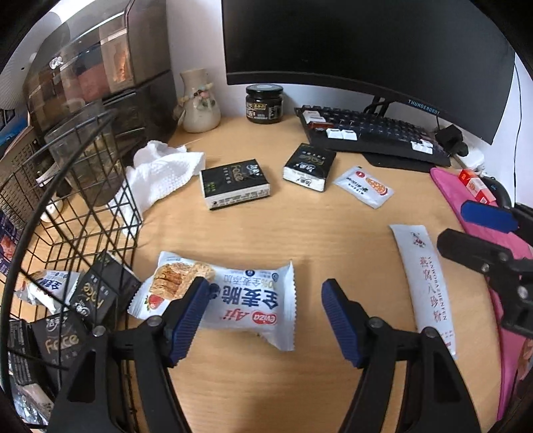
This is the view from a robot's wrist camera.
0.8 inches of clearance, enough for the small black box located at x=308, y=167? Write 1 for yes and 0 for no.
0
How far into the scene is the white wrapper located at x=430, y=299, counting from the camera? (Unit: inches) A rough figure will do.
The white wrapper located at x=430, y=299 sits about 5 inches away.
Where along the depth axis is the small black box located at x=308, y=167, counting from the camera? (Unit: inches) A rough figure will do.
Its depth is about 8 inches.
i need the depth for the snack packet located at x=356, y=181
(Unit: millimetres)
About 222 millimetres.
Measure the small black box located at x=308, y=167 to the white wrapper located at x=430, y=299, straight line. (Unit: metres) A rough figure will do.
Somewhere around 0.18 metres.
